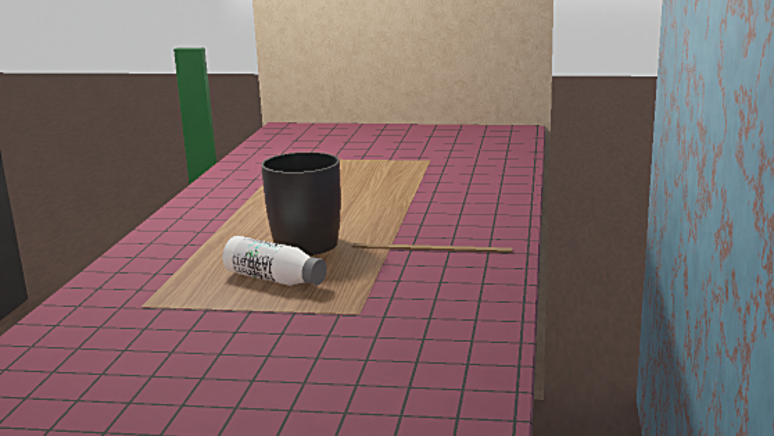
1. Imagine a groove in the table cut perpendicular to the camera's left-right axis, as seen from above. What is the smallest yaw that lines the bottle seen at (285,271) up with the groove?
56°.
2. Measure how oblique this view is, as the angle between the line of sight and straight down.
71°.
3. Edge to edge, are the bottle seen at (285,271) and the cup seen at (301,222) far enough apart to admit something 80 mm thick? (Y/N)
N.
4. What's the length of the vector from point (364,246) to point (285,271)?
157 mm.
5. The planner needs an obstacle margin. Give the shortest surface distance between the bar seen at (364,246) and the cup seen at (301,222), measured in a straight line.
20 mm.
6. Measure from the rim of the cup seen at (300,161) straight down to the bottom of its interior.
102 mm.
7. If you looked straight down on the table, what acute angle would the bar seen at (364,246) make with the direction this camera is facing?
79°.
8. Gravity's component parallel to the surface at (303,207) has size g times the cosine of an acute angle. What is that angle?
3°.
